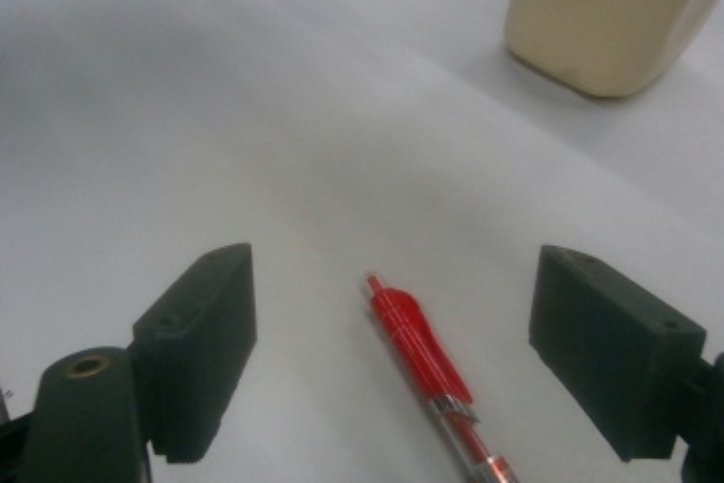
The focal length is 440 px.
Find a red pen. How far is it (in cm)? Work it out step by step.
Position in the image: (437, 379)
Opposite edges: (420, 392), (455, 372)
Apparent size = √((455 − 420)² + (392 − 372)²) = 40 px
True size ≈ 1.4 cm
Distance from the camera = focal length × true size ÷ apparent size = 440 × 1.4 ÷ 40 = 15.4 cm
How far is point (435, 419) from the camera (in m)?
0.150
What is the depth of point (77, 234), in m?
0.198
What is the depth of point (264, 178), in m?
0.213
